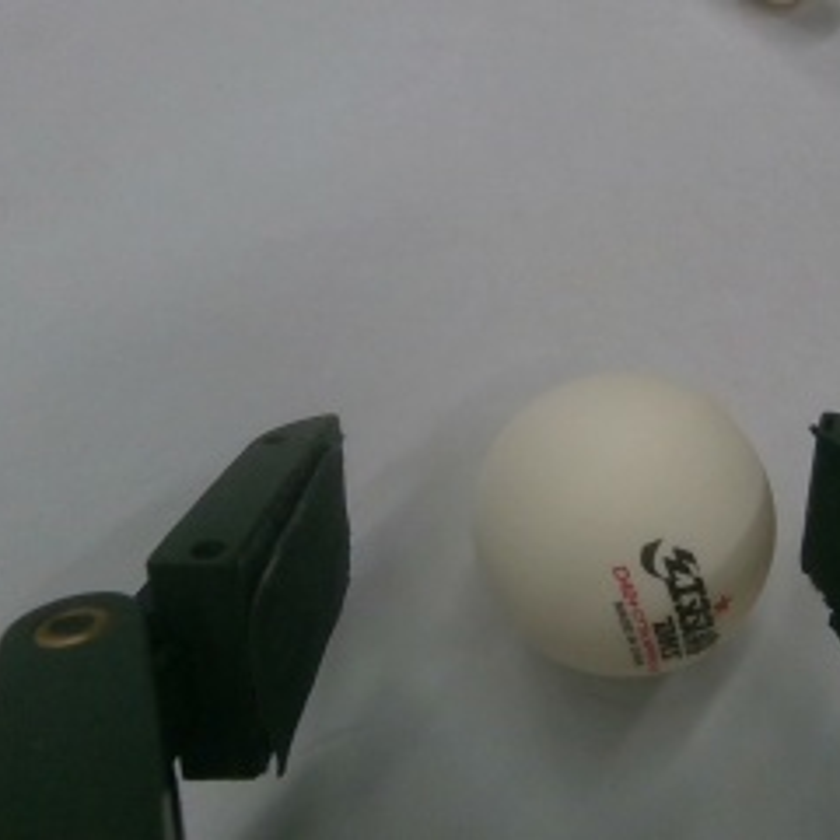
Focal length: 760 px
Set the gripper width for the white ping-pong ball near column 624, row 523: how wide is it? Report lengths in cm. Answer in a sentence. Width-wise, the white ping-pong ball near column 624, row 523 comes in at 3.1 centimetres.
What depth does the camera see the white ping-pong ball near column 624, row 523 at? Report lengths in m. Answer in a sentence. From where the picture was taken, the white ping-pong ball near column 624, row 523 is about 0.074 metres away.
